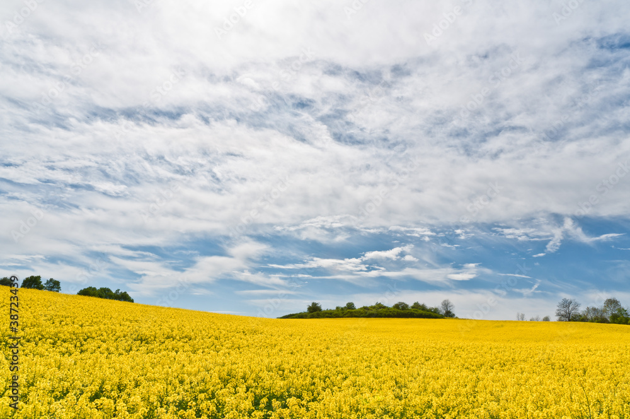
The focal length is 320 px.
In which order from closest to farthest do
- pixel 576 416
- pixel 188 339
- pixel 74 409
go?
pixel 74 409, pixel 576 416, pixel 188 339

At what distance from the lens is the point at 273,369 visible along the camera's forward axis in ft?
55.2

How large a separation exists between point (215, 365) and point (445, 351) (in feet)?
58.4

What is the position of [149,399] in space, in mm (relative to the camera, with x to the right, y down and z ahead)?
(-6000, 6892, 11594)

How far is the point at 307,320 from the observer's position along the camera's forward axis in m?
64.0

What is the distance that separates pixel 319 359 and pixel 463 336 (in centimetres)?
2942

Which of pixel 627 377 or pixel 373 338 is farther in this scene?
pixel 373 338

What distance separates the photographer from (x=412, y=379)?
16.2m

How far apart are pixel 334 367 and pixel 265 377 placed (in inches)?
183

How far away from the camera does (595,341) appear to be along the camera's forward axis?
36.4 metres

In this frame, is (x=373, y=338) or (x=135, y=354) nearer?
(x=135, y=354)

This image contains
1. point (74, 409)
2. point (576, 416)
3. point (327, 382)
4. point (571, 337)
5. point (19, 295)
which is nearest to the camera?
point (74, 409)

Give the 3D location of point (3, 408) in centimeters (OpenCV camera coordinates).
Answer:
(-886, 565, 909)

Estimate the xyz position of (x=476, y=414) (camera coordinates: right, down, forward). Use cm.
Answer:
(597, 755, 1180)

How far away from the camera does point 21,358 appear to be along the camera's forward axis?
14617 mm

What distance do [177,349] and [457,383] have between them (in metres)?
16.8

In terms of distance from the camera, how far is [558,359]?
72.7 feet

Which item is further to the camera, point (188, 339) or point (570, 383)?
point (188, 339)

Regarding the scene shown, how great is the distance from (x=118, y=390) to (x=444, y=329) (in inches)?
1830

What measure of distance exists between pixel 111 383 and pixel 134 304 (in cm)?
3664

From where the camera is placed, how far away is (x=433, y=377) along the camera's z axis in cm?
1662

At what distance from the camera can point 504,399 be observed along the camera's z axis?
1285cm

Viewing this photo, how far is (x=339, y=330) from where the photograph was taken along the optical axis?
40.1 m
